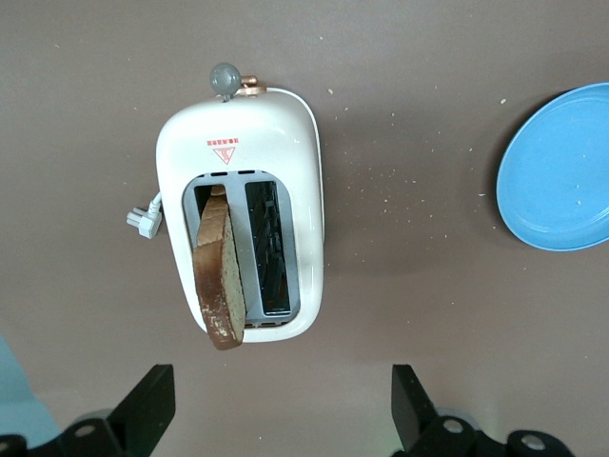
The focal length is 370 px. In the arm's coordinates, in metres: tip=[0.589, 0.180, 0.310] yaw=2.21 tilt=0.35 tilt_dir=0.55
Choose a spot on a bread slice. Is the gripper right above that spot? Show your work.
Bread slice: pixel (214, 254)
Where the gripper would land: (300, 228)
Offset right in the picture: about -0.056 m
Offset up in the picture: about 0.005 m (measured in the arm's xy plane; from this camera angle, the point appears below the landing spot)
Picture right, in the arm's axes = (cos(yaw), sin(yaw)) = (cos(2.21), sin(2.21)) = (-0.597, 0.803)
Picture up, in the arm's axes = (-sin(yaw), cos(yaw)) = (-0.803, -0.597)
Move = offset right * picture right + offset up * picture up = -0.056 * (-0.597, 0.803) + 0.005 * (-0.803, -0.597) = (0.029, -0.048) m
Goal = tip + move = (0.589, 0.180) + (0.029, -0.048) = (0.618, 0.132) m
Length of the move = sqrt(0.029^2 + (-0.048)^2) = 0.056 m
Lined up (within 0.02 m)? 0.056 >= 0.02, so no
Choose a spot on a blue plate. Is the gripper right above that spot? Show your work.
Blue plate: pixel (553, 181)
Where the gripper would land: (300, 228)
Offset right in the picture: about 0.302 m
Offset up in the picture: about -0.013 m (measured in the arm's xy plane; from this camera angle, the point appears above the landing spot)
Picture right, in the arm's axes = (cos(yaw), sin(yaw)) = (cos(2.21), sin(2.21)) = (-0.597, 0.803)
Picture up, in the arm's axes = (-sin(yaw), cos(yaw)) = (-0.803, -0.597)
Move = offset right * picture right + offset up * picture up = 0.302 * (-0.597, 0.803) + (-0.013) * (-0.803, -0.597) = (-0.170, 0.250) m
Goal = tip + move = (0.589, 0.180) + (-0.170, 0.250) = (0.419, 0.430) m
Length of the move = sqrt((-0.170)^2 + 0.250^2) = 0.302 m
Lined up (within 0.02 m)? 0.302 >= 0.02, so no
